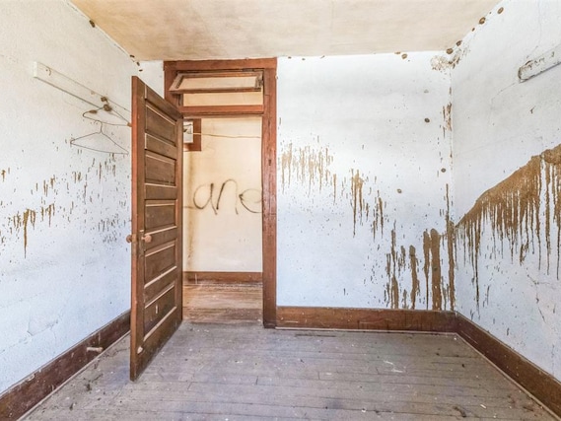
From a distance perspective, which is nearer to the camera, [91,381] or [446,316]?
[91,381]

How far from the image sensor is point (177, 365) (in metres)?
1.87

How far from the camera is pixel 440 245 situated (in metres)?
2.40

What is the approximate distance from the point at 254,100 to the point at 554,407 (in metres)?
3.49

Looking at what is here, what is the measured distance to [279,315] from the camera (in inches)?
96.4

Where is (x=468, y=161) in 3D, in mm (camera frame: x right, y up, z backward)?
(1428, 374, -2179)

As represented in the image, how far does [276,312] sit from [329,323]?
1.53ft

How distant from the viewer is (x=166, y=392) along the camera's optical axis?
1597 millimetres

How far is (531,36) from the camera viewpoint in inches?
63.4

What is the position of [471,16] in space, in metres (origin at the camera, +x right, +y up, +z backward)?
(1.30, 1.32, -1.95)

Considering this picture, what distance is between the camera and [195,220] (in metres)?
3.88

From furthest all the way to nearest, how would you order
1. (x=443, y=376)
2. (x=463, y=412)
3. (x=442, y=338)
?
(x=442, y=338) → (x=443, y=376) → (x=463, y=412)

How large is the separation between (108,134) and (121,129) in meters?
0.16

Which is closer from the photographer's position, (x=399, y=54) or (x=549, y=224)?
(x=549, y=224)

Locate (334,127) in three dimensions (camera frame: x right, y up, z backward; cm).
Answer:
(46, 71, -244)

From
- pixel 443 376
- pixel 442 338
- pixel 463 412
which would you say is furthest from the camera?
pixel 442 338

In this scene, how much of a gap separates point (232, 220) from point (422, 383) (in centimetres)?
278

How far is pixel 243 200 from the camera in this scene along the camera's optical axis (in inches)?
151

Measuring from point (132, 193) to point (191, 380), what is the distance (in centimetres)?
119

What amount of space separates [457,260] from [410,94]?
56.7 inches

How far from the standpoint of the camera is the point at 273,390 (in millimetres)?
1628

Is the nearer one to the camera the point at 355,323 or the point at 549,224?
the point at 549,224

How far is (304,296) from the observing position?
8.07ft
